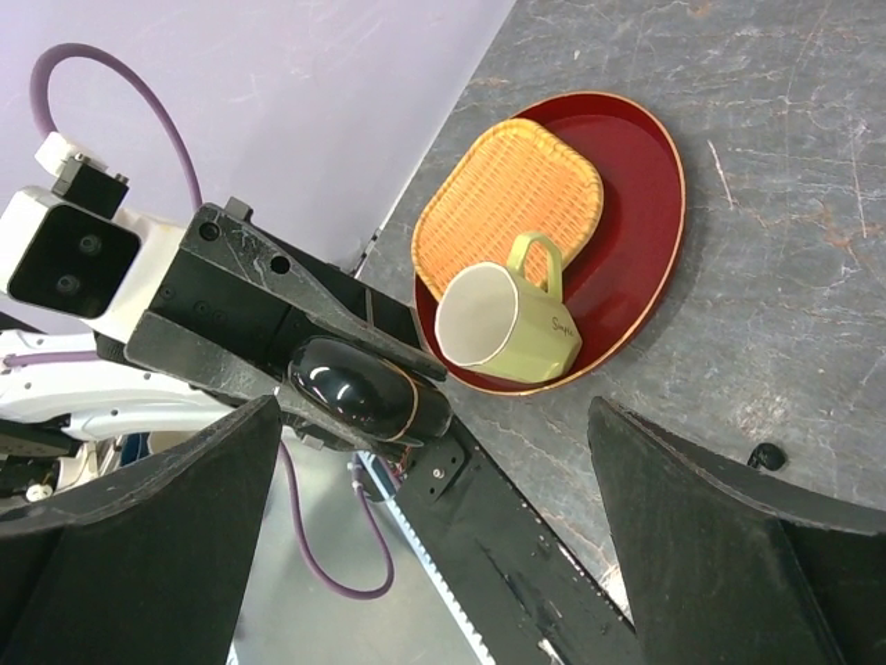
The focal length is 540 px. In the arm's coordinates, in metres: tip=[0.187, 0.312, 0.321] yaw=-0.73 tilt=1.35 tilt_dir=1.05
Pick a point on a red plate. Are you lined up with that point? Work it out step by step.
Red plate: pixel (616, 277)
Spot straight below the gripper: (754, 496)
Error right in the image ≈ -0.067 m
Error up in the image ≈ 0.188 m
Image right, in the arm's axes = (cos(yaw), sin(yaw)) = (cos(-0.73), sin(-0.73)) = (0.745, -0.667)
Image up, in the arm's axes = (-sin(yaw), cos(yaw)) = (0.667, 0.745)
Move = error right * image right + error up * image up = -0.067 * (0.745, -0.667) + 0.188 * (0.667, 0.745) = (0.075, 0.185) m
New position = tip + move = (0.187, 0.312) + (0.075, 0.185) = (0.262, 0.497) m
Distance to move = sqrt(0.075^2 + 0.185^2) = 0.200 m
Lined up (within 0.02 m)? 0.200 >= 0.02, so no
